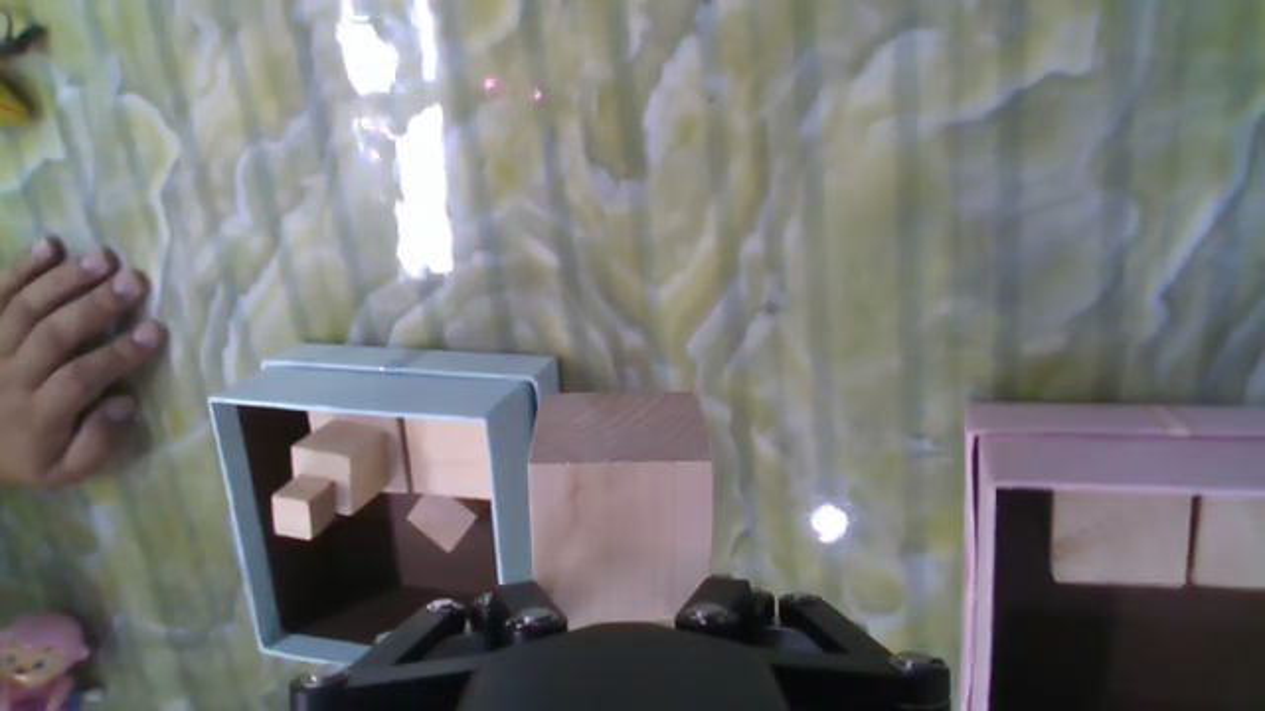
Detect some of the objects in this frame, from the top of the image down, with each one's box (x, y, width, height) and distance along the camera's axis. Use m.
yellow black toy: [0, 10, 47, 116], 0.473 m
light blue box: [210, 344, 347, 320], 0.415 m
pink box: [959, 403, 306, 308], 0.431 m
pink toy figure: [0, 612, 89, 99], 0.591 m

